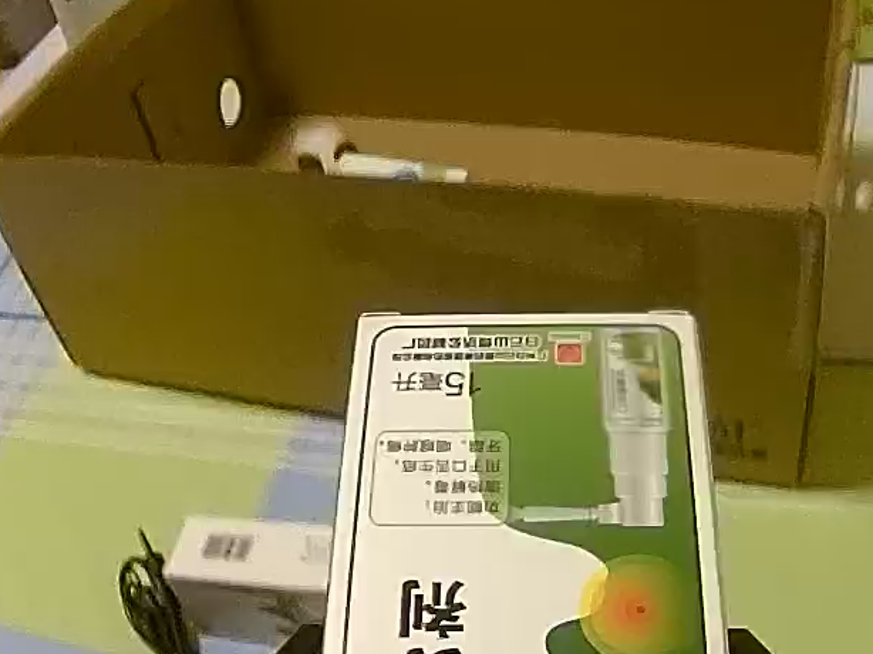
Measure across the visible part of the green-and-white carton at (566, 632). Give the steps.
Real span ≈ 4.9 cm
Edges: (327, 625), (724, 637)
Apparent span = sqrt((724 - 327)^2 + (637 - 625)^2) = 397 px
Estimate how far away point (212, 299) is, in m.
0.399
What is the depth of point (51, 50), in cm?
70.6
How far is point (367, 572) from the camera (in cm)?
13.2
